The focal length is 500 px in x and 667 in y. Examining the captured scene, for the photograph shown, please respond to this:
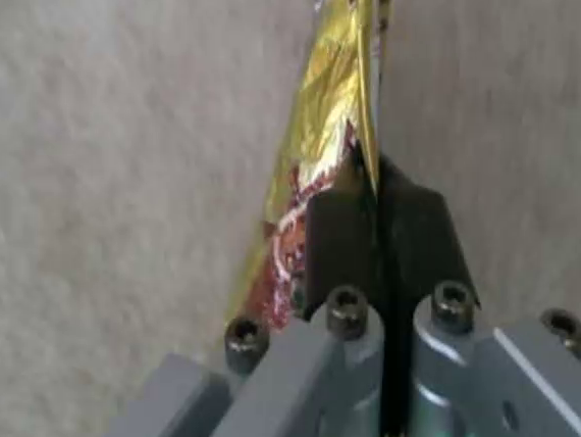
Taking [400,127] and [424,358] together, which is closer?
[424,358]

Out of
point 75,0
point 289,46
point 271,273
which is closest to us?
point 271,273

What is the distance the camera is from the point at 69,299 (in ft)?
0.69

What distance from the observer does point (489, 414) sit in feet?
0.27

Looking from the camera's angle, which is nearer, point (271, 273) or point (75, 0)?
point (271, 273)

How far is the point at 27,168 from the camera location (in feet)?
0.75

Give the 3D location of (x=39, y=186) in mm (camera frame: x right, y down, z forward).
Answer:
(-110, -11, 224)

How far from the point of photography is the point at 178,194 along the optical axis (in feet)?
0.65

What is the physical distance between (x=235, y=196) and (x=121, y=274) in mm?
54

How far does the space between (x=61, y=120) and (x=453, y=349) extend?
195mm

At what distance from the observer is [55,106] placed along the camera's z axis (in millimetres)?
226

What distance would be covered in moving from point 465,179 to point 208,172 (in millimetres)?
96

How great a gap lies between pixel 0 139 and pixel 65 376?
92 mm

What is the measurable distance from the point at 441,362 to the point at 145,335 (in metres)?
0.14

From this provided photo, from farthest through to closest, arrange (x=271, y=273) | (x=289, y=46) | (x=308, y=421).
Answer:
(x=289, y=46) > (x=271, y=273) > (x=308, y=421)

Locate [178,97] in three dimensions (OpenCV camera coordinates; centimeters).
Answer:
(-4.5, -3.7, 20.3)

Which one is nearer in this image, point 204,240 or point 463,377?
point 463,377

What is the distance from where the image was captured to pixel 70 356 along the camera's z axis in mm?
206

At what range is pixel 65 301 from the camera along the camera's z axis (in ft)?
0.69

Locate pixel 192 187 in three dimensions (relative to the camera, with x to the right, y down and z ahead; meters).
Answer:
(-0.038, -0.009, 0.196)

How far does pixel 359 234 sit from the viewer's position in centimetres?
11.0

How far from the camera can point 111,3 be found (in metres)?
0.22

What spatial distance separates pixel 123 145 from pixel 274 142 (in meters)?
0.07
